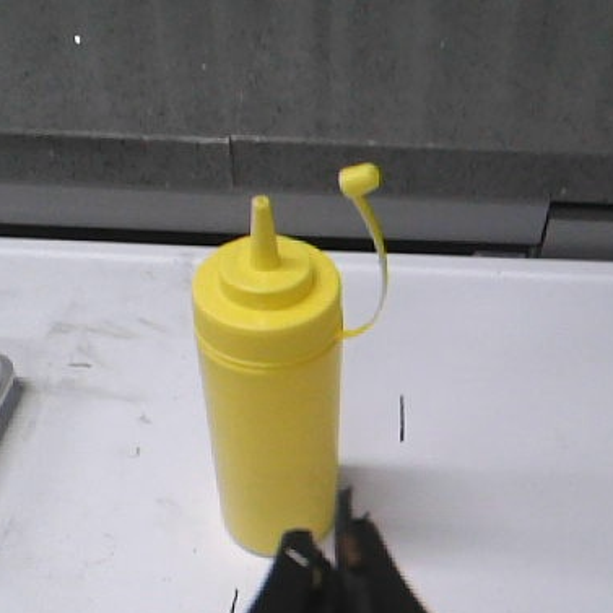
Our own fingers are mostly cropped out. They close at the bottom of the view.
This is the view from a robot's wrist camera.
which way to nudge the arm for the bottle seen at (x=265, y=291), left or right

left

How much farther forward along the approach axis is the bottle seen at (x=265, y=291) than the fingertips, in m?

about 0.193 metres

